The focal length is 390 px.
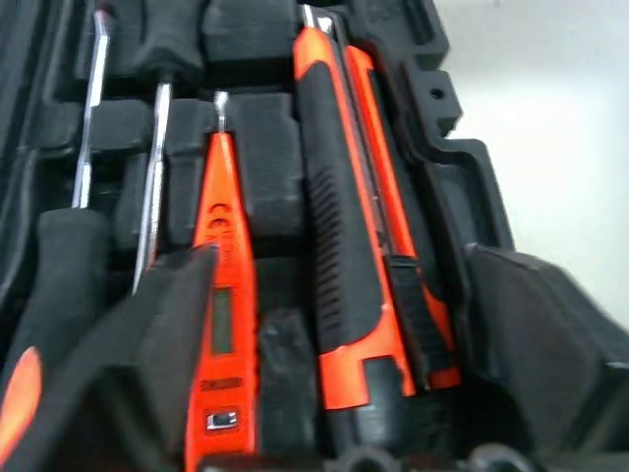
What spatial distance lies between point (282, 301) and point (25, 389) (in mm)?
64

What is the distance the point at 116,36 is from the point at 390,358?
148 millimetres

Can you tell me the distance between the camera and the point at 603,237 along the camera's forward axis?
0.135 m

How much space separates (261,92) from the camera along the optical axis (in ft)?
0.487

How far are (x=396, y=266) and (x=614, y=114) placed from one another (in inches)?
5.05

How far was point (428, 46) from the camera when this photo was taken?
133mm

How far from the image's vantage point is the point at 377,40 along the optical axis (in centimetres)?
14.1

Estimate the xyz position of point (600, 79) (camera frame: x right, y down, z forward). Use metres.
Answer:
(0.124, -0.068, 0.166)

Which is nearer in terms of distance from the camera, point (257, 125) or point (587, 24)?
point (257, 125)

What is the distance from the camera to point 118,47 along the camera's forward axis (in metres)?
0.142

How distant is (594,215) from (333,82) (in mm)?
104

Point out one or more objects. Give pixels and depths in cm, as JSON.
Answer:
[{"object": "slim tester screwdriver", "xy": [221, 295], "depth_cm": 10.4}, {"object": "utility knife", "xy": [359, 225], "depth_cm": 10.5}]

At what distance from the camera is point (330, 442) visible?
0.297ft

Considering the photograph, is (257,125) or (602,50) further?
(602,50)

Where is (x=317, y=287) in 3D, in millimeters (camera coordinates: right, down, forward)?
(1, 14, 105)

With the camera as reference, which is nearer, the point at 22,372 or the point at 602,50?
the point at 22,372

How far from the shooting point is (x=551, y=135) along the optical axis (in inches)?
6.03

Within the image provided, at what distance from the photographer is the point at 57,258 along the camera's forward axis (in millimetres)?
104
